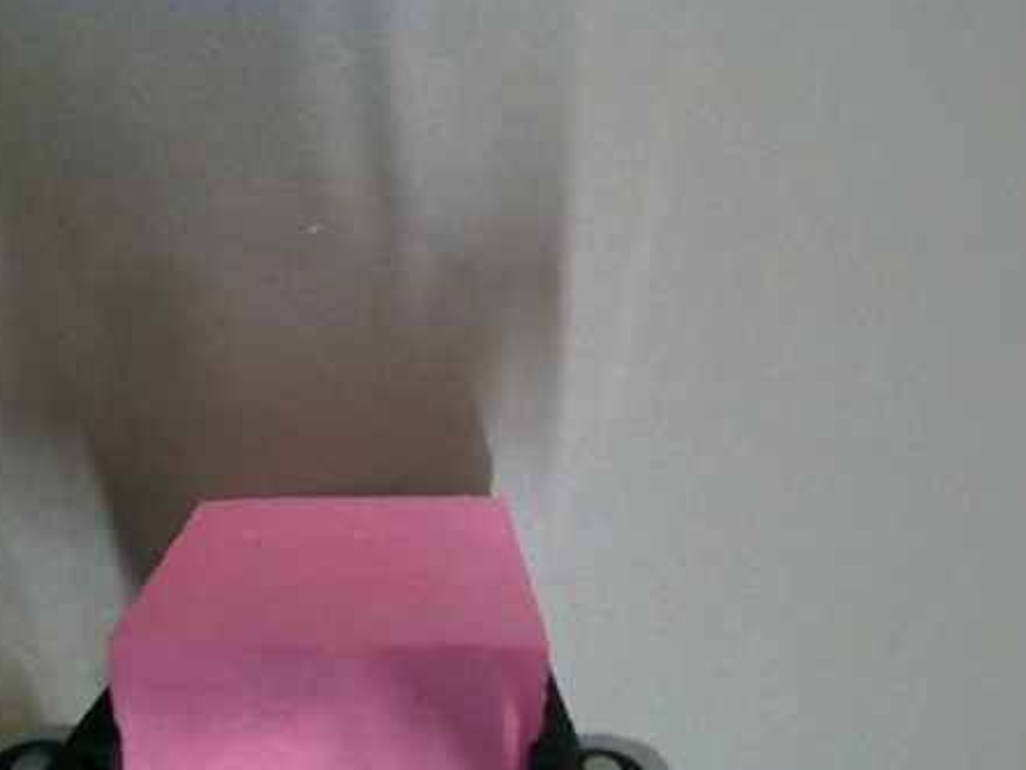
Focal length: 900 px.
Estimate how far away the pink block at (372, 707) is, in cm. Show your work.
Physical size ≈ 5.5 cm
Opposite edges: (116, 707), (541, 707)
Size in the image = 541 − 116 = 425 px
Distance from the camera = focal length × physical size / size in the image = 900 × 5.5 / 425 = 11.6 cm
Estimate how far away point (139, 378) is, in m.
0.162
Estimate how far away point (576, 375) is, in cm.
17.3
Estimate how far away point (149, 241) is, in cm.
15.5
